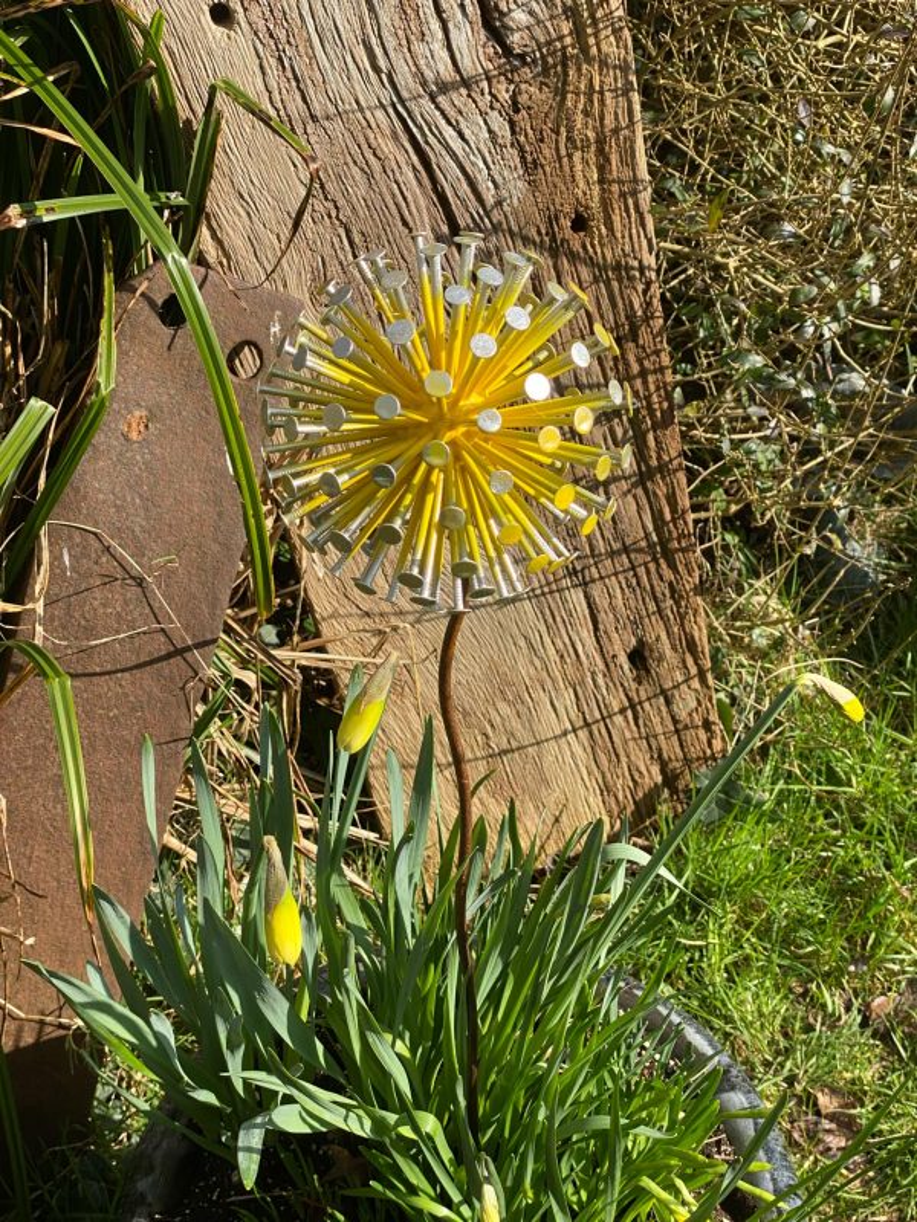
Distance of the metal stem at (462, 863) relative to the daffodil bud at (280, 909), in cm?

Estimated: 8.7 centimeters.

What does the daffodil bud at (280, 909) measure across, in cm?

Best guess: 1.4 centimeters.

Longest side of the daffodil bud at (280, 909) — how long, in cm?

5.3 centimeters end to end.

